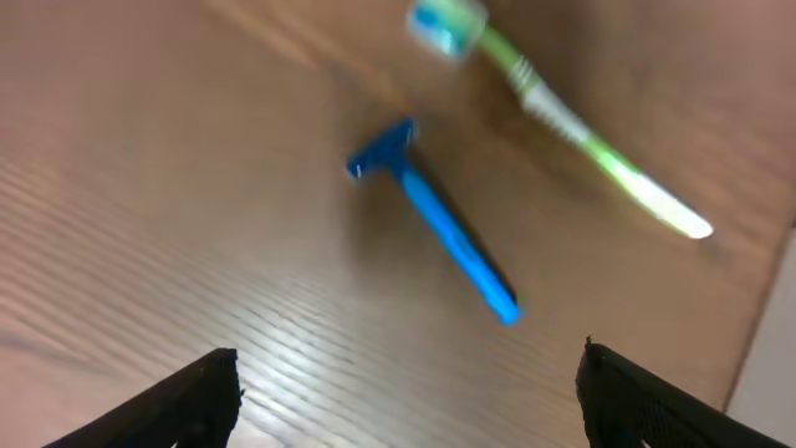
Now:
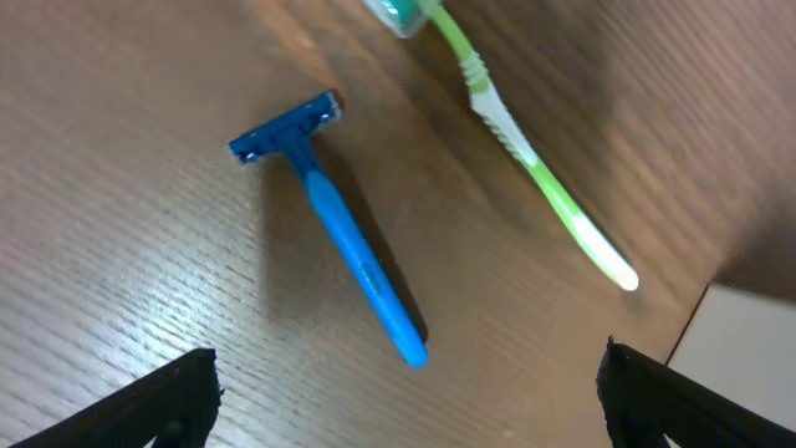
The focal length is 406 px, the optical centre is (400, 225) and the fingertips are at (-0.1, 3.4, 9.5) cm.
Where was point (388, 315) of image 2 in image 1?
[480, 277]
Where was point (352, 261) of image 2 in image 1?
[445, 236]
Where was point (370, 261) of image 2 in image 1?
[459, 235]
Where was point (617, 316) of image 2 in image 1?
[694, 264]
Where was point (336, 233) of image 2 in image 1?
[429, 215]
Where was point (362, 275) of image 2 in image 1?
[454, 247]
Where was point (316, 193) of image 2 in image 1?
[411, 188]
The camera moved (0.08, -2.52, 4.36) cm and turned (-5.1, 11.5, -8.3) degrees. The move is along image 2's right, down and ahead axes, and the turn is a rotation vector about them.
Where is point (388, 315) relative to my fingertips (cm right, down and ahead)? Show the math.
In image 1: (480, 277)
Lens distortion: small
Without the rotation = (480, 277) rotated by (5.1, -11.5, 8.3) degrees = (392, 245)
Parallax in y = 245 - 315 = -70 px
Pixels from centre = 245 - 225 = 20 px
Depth = (focal length * move down - pixels from centre * move ahead) / parallax = (406 * (-2.52) - 20 * 4.36) / (-70) = (-1023.12 - 87.2) / (-70) = -1110.32 / (-70) = 15.9 cm
Right of the camera = (x - centre x) * depth / focal length = (388 - 400) * 15.9 / 406 = -0.5 cm
Down from the camera = (y - centre y) * depth / focal length = (315 - 225) * 15.9 / 406 = 3.5 cm
From the fingertips = (right, down, depth) - fingertips = (-0.5, 3.5, 15.9) - (-0.1, 3.4, 9.5) = (-0.4, 0.1, 6.4) cm
Between the fingers? no
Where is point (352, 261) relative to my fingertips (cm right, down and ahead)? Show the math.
In image 1: (445, 236)
Lens distortion: small
Without the rotation = (445, 236) rotated by (5.1, -11.5, 8.3) degrees = (364, 200)
Parallax in y = 200 - 261 = -61 px
Pixels from centre = 200 - 225 = -25 px
Depth = (focal length * move down - pixels from centre * move ahead) / parallax = (406 * (-2.52) - (-25) * 4.36) / (-61) = (-1023.12 - (-109)) / (-61) = -914.12 / (-61) = 15.0 cm
Right of the camera = (x - centre x) * depth / focal length = (352 - 400) * 15.0 / 406 = -1.8 cm
Down from the camera = (y - centre y) * depth / focal length = (261 - 225) * 15.0 / 406 = 1.3 cm
From the fingertips = (right, down, depth) - fingertips = (-1.8, 1.3, 15.0) - (-0.1, 3.4, 9.5) = (-1.7, -2.1, 5.5) cm
Between the fingers? no
